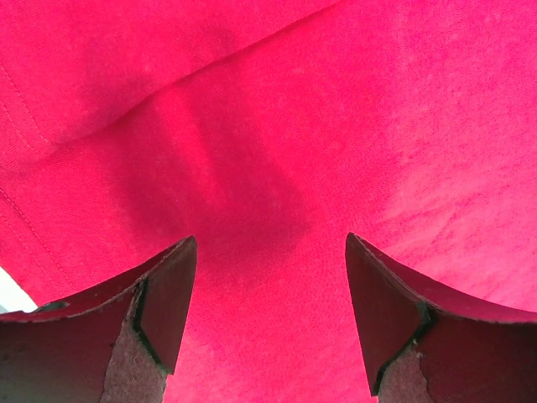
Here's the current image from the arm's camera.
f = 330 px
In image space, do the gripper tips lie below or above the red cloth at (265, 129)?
The gripper tips appear below the red cloth at (265, 129) in the camera image.
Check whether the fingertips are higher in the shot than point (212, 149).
No.
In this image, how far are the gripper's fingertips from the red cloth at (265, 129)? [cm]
It's 5.2 centimetres.
